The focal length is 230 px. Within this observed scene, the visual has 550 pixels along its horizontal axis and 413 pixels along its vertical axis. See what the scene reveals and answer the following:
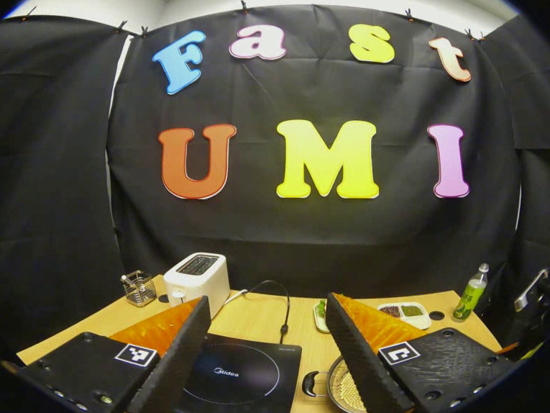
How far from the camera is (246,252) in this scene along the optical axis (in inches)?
29.43

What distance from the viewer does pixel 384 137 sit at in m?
0.655

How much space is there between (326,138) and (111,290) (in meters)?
1.086

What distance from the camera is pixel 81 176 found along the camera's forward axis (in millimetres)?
639

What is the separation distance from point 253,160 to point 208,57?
0.527m

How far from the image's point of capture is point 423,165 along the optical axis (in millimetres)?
629

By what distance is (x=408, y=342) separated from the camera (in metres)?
0.069

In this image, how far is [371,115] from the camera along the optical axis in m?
0.657

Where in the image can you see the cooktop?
(238, 385)

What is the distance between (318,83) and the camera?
2.174ft

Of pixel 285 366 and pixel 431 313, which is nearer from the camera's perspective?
pixel 285 366

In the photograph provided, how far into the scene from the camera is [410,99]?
61.5cm

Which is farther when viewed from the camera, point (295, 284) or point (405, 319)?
point (295, 284)

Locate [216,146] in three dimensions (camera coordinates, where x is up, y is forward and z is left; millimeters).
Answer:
(227, 725, 197)

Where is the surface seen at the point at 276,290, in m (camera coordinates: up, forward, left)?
(-0.322, 0.731, -0.005)

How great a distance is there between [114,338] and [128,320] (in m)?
0.572

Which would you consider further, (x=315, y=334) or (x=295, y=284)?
(x=295, y=284)

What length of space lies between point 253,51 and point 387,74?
50.3 centimetres

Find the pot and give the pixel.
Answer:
[342,391]
